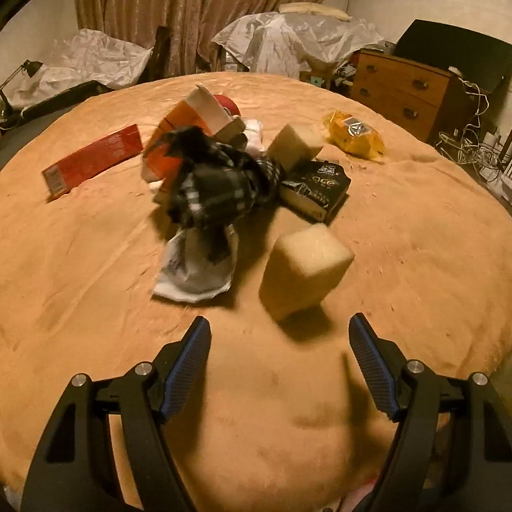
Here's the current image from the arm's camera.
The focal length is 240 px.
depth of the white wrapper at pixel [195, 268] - 122mm
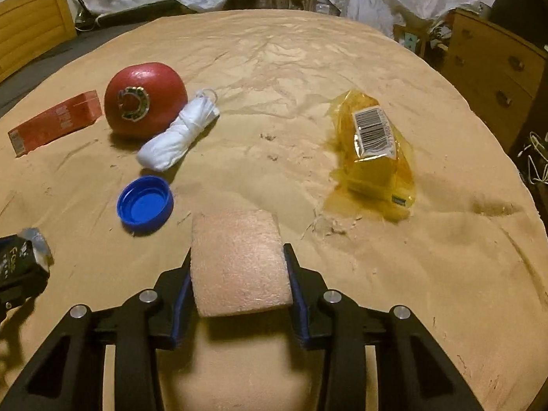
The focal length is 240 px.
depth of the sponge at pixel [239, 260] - 88mm
